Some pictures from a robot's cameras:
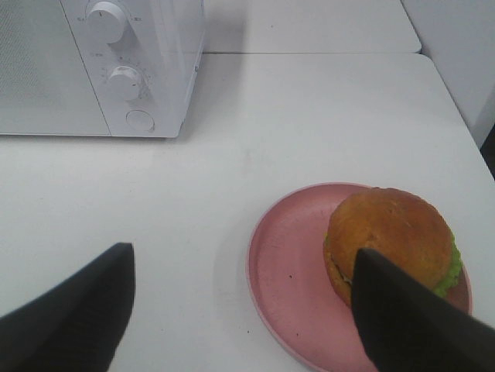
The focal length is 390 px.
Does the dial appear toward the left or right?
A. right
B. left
B
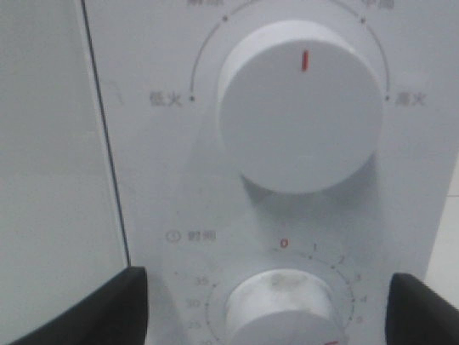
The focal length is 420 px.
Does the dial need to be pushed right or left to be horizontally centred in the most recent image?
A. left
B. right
A
